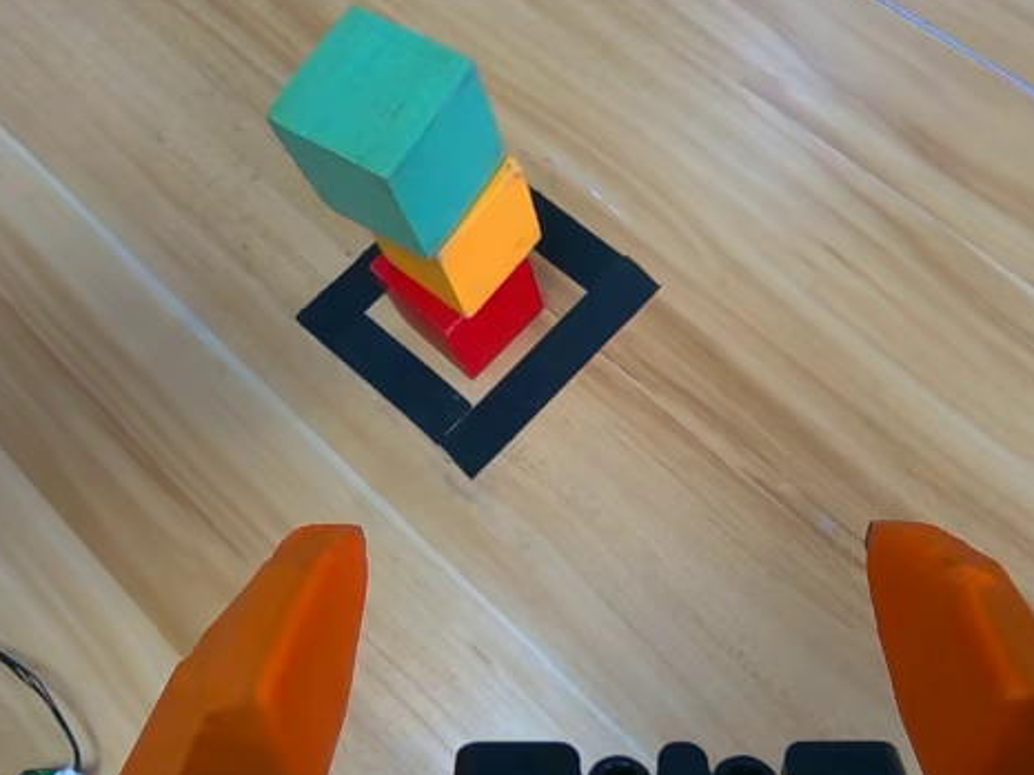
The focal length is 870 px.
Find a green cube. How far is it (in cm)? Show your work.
Pixel: (384, 118)
Edge pixels: (335, 207), (447, 49)
Apparent span = √((447 - 335)² + (207 - 49)²) = 194 px
Physical span ≈ 5.3 cm
Depth = focal length · physical span / apparent span = 870 · 5.3 / 194 = 23.8 cm
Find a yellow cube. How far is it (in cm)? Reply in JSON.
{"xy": [498, 232], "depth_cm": 26.9}
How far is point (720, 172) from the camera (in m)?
0.341
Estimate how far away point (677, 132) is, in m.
0.348
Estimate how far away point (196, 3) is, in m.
0.393
